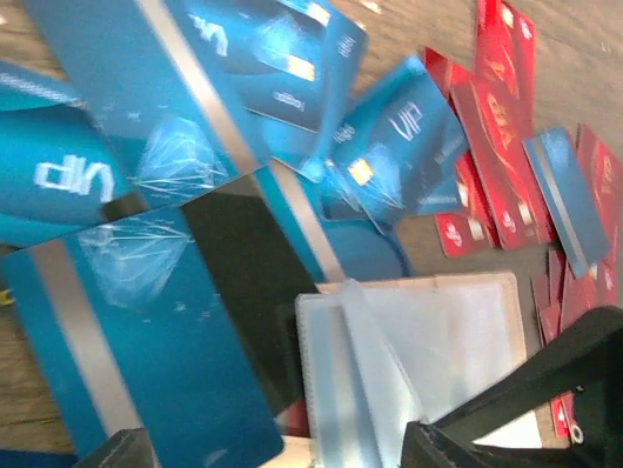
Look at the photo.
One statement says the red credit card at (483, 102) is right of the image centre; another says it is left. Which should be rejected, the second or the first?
the second

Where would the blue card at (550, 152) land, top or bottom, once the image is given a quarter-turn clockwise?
bottom

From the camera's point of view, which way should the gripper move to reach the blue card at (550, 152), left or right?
right

